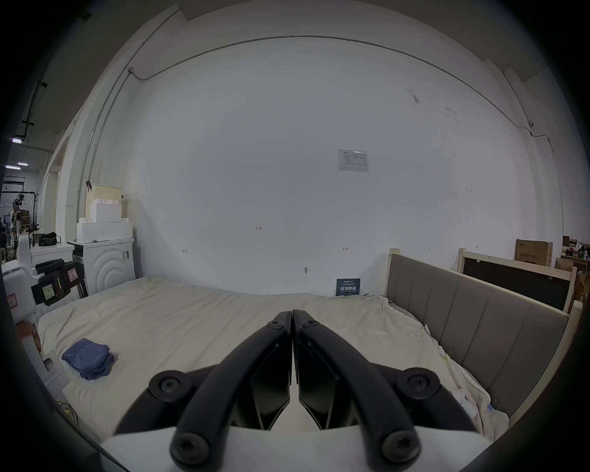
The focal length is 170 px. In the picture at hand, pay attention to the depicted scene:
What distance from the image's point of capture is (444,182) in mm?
1105

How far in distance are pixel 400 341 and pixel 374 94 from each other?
180.3cm

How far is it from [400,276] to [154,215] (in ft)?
6.49

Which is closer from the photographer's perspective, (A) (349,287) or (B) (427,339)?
(B) (427,339)

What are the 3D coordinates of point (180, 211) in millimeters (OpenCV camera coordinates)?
(-936, -207, 1225)

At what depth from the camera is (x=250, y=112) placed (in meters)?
1.16

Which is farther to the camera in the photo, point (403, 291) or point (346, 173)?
point (346, 173)

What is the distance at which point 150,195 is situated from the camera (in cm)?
123.7

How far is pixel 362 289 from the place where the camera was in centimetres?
118.4

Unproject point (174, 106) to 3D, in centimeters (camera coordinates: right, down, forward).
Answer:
(-125.3, -134.2, 117.8)

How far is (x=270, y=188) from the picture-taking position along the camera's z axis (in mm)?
1184

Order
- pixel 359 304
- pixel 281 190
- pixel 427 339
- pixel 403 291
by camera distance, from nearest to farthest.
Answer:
pixel 427 339
pixel 403 291
pixel 359 304
pixel 281 190

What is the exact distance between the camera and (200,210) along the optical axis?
1216 millimetres

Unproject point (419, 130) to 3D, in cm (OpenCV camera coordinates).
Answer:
(109.5, -93.7, 109.6)

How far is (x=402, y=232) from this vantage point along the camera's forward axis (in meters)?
1.15

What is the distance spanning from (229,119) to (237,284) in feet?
4.35

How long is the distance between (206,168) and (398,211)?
4.969 ft

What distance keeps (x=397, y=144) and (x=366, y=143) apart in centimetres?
27.5

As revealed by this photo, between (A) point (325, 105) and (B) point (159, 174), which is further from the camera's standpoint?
(B) point (159, 174)

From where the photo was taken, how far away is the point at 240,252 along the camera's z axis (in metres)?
1.21

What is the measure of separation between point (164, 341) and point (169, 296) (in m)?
0.51

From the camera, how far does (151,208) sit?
4.074 ft

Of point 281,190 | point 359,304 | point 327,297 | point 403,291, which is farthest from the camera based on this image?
point 281,190
